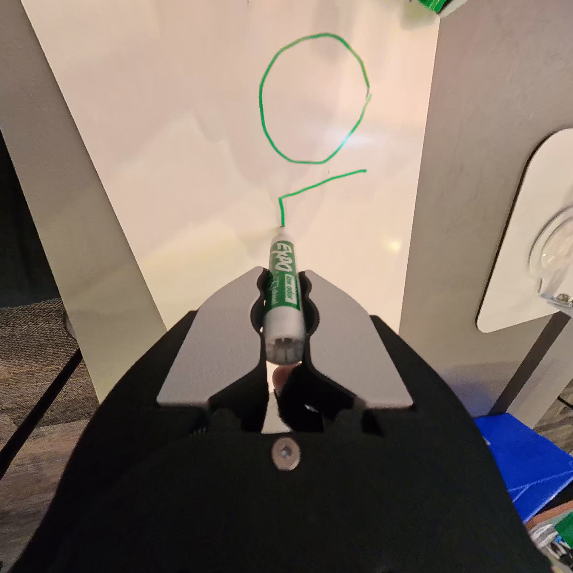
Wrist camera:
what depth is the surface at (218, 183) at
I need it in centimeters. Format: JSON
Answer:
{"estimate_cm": 16.3}
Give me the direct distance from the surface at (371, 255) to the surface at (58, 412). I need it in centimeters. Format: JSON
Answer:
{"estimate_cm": 151.0}
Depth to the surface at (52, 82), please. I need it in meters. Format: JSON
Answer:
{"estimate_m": 0.124}
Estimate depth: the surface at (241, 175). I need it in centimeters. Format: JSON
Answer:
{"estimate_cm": 16.5}
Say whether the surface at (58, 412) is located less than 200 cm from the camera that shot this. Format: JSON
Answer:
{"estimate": true}
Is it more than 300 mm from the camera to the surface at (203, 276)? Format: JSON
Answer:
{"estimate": false}
